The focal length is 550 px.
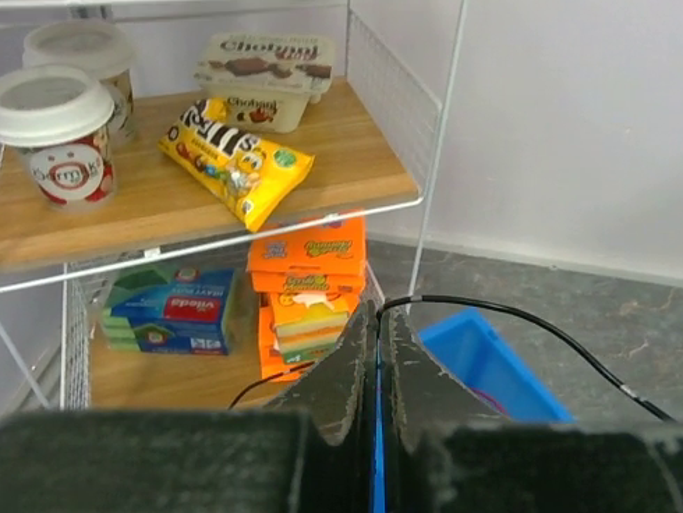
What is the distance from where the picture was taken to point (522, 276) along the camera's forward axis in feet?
2.288

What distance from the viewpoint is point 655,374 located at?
59.5 cm

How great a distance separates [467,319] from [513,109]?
0.262 meters

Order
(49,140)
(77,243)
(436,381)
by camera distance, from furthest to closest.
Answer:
(77,243), (49,140), (436,381)

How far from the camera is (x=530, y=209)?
693mm

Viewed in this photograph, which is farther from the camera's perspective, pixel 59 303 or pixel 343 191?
pixel 59 303

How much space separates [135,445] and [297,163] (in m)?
0.348

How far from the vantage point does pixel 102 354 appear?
0.581 meters

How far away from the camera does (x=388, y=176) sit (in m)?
0.418

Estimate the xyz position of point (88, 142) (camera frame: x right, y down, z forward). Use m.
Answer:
(-0.156, -0.070, 0.348)

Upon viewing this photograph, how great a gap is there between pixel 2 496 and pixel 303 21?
0.604 meters

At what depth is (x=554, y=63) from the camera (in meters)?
0.563

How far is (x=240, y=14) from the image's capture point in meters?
0.572

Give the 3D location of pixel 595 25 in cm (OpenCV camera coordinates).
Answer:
(25.9, -23.6, 53.0)

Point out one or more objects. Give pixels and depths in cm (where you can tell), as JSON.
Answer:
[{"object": "shelf", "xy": [351, 161], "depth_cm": 43.2}, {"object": "black strand", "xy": [570, 338]}]

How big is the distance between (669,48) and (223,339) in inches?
21.43

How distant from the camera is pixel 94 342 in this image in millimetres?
591

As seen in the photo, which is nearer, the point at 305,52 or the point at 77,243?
the point at 77,243
